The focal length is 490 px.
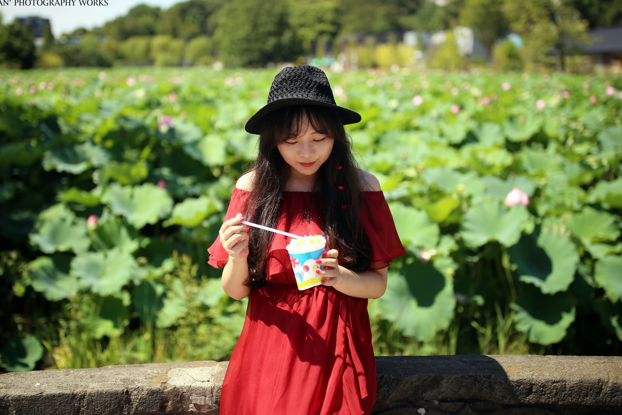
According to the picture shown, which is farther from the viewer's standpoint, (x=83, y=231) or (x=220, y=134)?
(x=220, y=134)

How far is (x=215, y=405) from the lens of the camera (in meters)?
1.50

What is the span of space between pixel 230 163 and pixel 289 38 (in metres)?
50.5

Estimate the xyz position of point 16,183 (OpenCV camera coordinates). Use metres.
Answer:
(-2.27, -0.18, 3.77)

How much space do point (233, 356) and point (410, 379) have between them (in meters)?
0.56

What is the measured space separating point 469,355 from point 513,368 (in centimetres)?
14

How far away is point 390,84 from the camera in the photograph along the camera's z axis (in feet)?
35.5

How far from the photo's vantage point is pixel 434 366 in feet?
5.20

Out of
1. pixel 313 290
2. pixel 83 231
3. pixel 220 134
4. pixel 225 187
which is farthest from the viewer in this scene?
pixel 220 134

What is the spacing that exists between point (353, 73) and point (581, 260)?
55.3 feet

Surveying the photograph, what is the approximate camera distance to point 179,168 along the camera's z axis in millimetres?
4008

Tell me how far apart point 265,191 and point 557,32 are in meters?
28.0

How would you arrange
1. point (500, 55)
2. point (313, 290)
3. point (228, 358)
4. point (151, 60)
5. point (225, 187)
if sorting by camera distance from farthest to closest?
point (151, 60) > point (500, 55) > point (225, 187) > point (228, 358) > point (313, 290)

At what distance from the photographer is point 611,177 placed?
4.02m

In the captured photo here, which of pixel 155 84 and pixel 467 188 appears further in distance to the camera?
pixel 155 84

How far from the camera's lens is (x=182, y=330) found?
8.35 ft

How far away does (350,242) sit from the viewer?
130 cm

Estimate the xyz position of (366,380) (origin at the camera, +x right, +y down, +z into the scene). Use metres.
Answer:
(0.14, 0.45, 1.29)

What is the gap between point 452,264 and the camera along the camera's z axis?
2.61 m

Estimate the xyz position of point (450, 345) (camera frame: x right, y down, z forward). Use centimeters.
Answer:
(71, 70, 252)

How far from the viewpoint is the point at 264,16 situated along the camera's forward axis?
4989 centimetres

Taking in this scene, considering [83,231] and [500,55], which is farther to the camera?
[500,55]

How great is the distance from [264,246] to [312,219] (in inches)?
5.8
